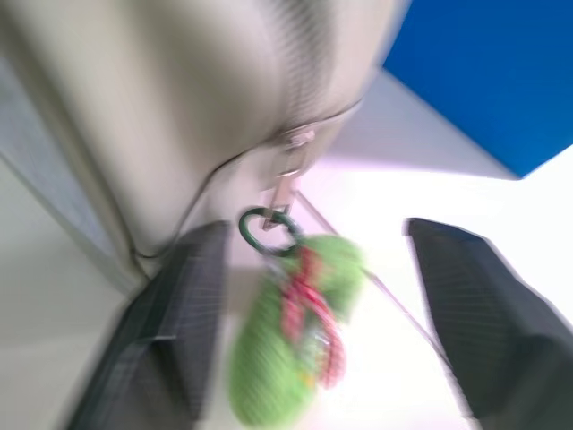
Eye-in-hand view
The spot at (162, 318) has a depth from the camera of 62 mm.
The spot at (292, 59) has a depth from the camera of 71 mm.
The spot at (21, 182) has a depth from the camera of 147 mm.
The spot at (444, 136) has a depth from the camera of 249 mm.
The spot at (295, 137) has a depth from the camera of 99 mm.
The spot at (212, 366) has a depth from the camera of 85 mm.
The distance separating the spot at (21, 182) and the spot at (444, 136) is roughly 251 mm.
